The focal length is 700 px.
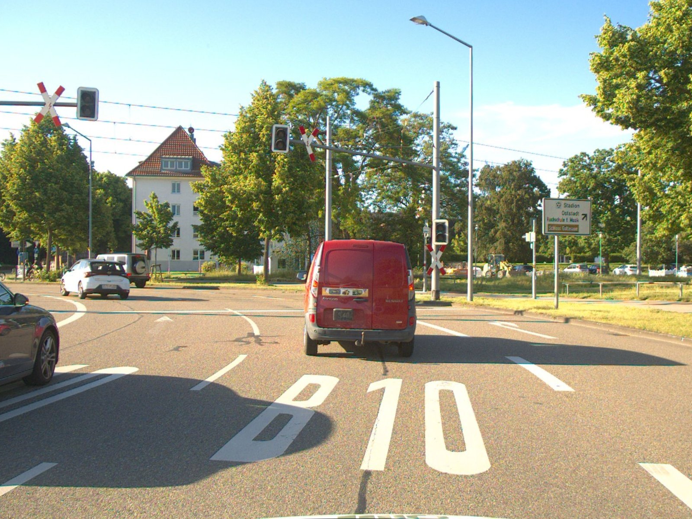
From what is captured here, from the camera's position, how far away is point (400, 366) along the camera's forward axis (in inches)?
392

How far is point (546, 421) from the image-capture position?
668cm

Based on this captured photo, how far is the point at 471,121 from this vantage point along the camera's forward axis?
2713 cm

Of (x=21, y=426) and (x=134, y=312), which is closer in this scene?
(x=21, y=426)

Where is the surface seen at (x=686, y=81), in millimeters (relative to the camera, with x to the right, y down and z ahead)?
(8062, -4008, 16410)

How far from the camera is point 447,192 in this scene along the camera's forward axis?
54.0m

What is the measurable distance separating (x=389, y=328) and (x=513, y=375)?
1.95m

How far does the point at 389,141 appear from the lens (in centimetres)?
4684

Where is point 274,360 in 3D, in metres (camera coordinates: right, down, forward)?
(-1.06, 1.43, 10.42)

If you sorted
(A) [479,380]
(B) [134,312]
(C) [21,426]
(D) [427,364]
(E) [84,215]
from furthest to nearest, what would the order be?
(E) [84,215], (B) [134,312], (D) [427,364], (A) [479,380], (C) [21,426]

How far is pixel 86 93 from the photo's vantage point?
22.3m

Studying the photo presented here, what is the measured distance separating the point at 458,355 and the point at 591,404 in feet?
12.7

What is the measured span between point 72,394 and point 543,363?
6684 millimetres

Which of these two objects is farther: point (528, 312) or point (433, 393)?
point (528, 312)

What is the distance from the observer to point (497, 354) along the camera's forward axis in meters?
11.6

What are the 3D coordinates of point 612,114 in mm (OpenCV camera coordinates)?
(6418, -3320, 16692)

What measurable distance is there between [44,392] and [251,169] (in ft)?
110

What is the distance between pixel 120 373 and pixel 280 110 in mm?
40720

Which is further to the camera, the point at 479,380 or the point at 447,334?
the point at 447,334

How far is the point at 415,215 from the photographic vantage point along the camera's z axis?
58.2m

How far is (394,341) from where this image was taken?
10196mm

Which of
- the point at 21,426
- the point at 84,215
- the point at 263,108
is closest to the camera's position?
the point at 21,426

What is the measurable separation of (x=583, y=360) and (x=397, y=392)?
4342 mm
